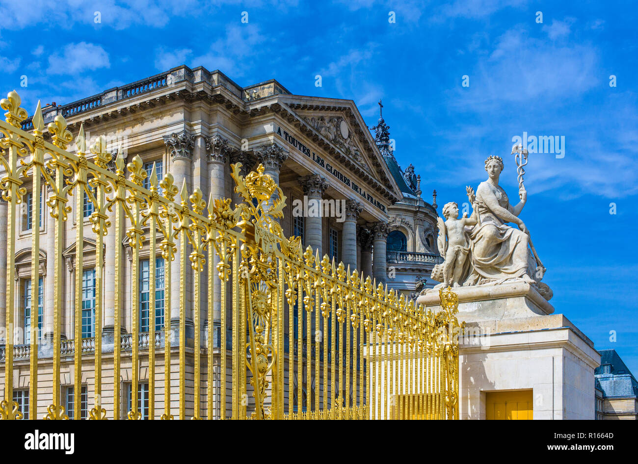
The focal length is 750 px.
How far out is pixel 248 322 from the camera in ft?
17.0

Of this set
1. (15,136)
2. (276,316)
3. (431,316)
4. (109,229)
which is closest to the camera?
(15,136)

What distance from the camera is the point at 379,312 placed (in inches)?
289

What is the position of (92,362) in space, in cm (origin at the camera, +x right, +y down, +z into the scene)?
(-772, 446, 2547)

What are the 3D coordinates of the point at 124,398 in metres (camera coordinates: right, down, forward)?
(-6.04, 5.18, 23.22)

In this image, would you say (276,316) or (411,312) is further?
(411,312)

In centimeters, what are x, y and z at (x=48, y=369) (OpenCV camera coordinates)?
(-1015, 516, 2809)

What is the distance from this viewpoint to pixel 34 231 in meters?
3.77

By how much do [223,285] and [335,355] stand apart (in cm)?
294

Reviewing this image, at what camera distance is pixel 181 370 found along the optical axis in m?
4.36

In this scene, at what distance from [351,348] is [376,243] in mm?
38017

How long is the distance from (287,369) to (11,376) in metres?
21.8

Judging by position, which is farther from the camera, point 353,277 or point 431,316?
point 431,316

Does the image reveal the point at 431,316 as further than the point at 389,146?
No

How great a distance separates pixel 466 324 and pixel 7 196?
5.75 metres

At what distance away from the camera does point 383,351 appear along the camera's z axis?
8.12 m

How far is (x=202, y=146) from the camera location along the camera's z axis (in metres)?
30.6

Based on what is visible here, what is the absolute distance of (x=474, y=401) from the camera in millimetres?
8039

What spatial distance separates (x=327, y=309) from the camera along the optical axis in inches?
247

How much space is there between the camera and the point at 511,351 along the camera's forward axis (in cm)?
780

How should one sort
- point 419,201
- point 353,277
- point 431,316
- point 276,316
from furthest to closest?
point 419,201
point 431,316
point 353,277
point 276,316

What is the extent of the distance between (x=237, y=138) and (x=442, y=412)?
2552 centimetres

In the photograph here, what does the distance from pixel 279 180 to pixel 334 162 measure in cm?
442
